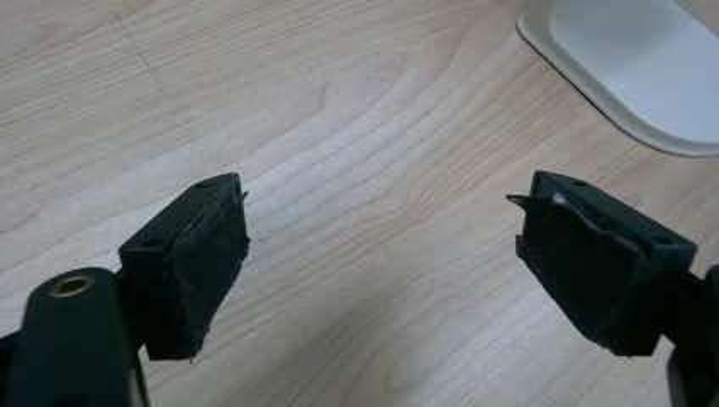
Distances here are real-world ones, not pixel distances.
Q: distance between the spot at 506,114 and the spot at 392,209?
Around 86 millimeters.
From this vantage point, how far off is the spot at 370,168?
Around 171 millimeters.
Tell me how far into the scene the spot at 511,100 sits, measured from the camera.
Around 199 millimeters.
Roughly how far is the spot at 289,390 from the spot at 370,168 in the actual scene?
Around 97 millimeters.
